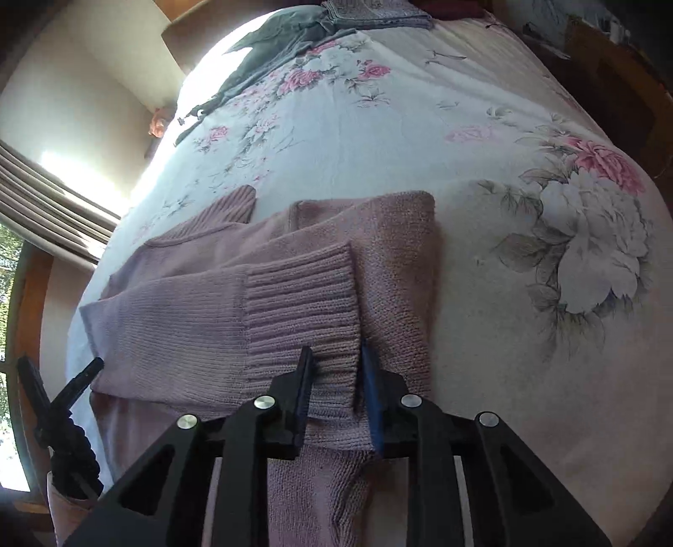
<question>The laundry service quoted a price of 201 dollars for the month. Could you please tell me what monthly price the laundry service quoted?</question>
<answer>The laundry service quoted 201 dollars for the month.</answer>
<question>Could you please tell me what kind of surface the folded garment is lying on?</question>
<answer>It is lying on a bed covered with a pale floral sheet.</answer>
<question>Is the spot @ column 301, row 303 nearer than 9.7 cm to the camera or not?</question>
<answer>No</answer>
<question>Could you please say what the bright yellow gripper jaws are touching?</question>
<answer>The gripper jaws are black, not yellow; they're at the knit garment.</answer>
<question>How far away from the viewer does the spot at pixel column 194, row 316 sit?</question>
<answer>It's roughly 18 cm from the lens.</answer>
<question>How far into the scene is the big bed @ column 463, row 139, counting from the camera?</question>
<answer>I'd estimate 27 cm.</answer>
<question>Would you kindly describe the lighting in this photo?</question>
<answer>Uneven, with bright daylight on the left and dim shadows elsewhere.</answer>
